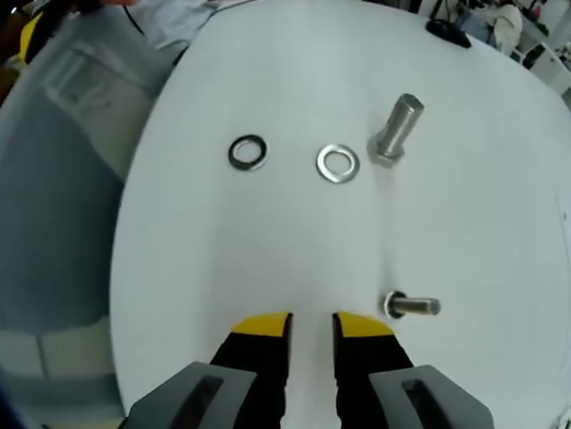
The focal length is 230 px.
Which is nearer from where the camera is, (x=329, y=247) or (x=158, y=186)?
(x=329, y=247)

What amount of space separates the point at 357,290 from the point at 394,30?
16.08 inches

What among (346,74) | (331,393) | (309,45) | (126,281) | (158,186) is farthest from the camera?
(309,45)

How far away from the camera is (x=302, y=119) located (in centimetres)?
19.9

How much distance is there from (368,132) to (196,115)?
0.556ft

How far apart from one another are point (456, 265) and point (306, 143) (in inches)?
6.54

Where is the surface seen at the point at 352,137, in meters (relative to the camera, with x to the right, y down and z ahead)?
(0.059, -0.069, 0.192)

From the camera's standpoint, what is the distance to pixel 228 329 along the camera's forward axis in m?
0.147

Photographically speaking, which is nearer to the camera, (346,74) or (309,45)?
(346,74)

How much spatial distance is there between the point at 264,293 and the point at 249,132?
13.6cm

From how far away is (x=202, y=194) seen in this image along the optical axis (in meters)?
0.180

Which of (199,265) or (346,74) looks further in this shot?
(346,74)

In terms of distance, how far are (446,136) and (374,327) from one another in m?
0.216

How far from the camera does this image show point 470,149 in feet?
0.611

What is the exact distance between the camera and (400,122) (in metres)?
0.137

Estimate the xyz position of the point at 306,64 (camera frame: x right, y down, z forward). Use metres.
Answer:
(0.021, -0.175, 0.228)

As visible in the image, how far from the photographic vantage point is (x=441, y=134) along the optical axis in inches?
7.57

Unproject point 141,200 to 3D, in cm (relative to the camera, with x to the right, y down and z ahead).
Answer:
(-13.1, -1.2, 18.1)

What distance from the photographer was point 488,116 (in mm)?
204

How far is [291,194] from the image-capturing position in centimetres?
17.6

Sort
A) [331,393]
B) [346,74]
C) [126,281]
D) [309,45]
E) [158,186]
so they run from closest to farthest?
[331,393] < [126,281] < [158,186] < [346,74] < [309,45]

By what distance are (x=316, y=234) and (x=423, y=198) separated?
98mm

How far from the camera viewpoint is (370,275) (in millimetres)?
154
